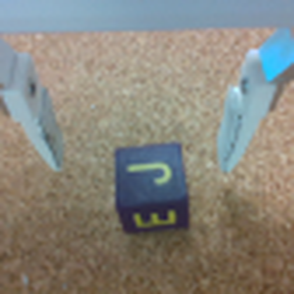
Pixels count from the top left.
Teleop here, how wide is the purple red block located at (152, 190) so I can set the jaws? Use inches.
1.4
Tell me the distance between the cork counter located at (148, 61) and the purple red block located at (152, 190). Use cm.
13.3
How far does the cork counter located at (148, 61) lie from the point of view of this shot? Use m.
0.283
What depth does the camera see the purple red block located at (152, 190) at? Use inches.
7.2
